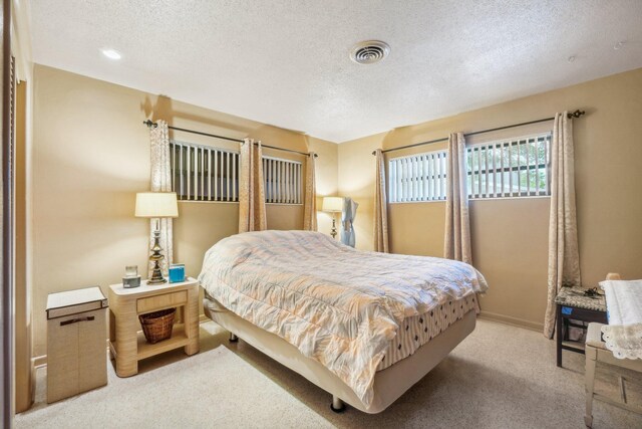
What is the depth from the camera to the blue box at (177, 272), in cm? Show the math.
Edges: (176, 263), (176, 283)
Physical size across the view ≈ 17.6 cm
Apparent size = 283 - 263 = 20 px
Focal length ≈ 280 px
Depth = focal length · physical size / apparent size = 280 · 17.6 / 20 = 246.4 cm
